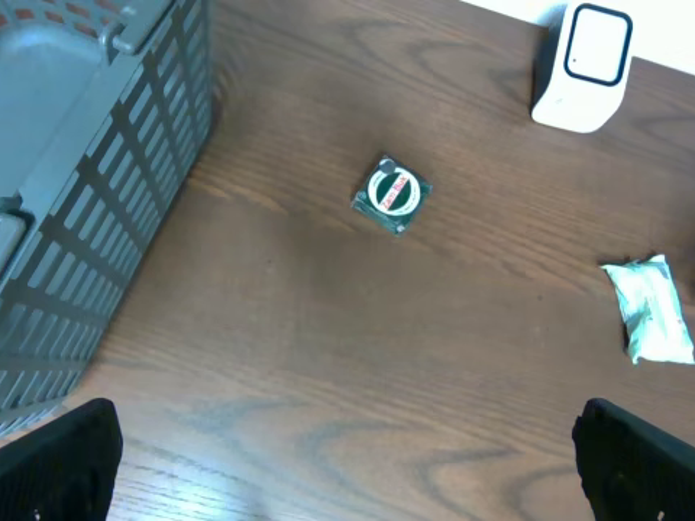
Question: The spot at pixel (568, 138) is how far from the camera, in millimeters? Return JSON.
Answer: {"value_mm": 576}

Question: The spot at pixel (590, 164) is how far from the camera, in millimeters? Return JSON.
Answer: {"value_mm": 571}

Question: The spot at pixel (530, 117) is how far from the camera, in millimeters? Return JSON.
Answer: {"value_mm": 575}

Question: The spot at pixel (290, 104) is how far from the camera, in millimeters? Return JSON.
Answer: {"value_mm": 530}

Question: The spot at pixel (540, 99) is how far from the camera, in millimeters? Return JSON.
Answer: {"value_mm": 542}

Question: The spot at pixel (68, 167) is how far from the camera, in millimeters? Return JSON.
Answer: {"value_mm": 212}

